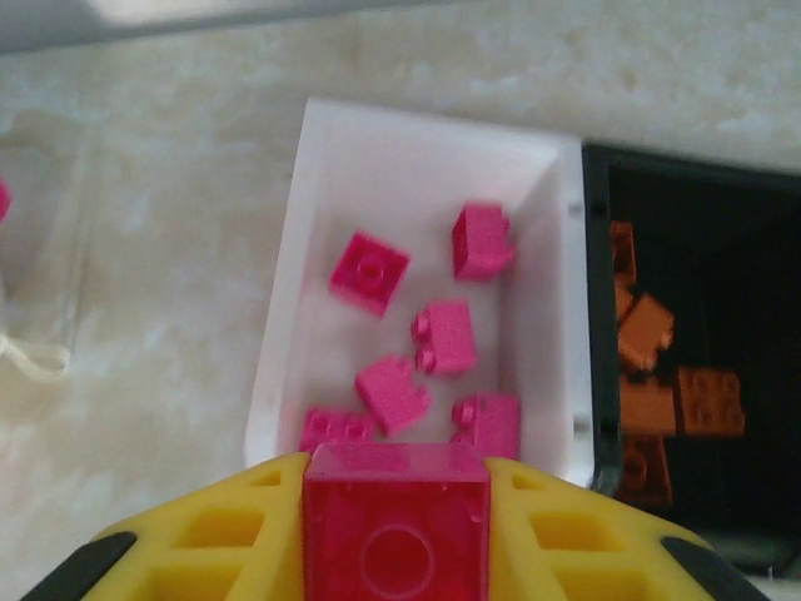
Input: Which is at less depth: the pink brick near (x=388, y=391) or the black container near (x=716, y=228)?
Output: That would be the pink brick.
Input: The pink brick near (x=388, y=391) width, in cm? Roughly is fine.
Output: 2 cm
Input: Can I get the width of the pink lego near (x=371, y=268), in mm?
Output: 31 mm wide.
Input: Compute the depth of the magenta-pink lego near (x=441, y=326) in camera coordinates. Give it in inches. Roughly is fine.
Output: Estimated at 9 in.
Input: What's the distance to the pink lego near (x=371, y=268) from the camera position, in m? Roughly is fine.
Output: The pink lego near (x=371, y=268) sits about 0.24 m away.
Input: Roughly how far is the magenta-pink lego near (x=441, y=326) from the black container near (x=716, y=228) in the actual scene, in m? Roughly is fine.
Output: They're about 0.16 m apart.
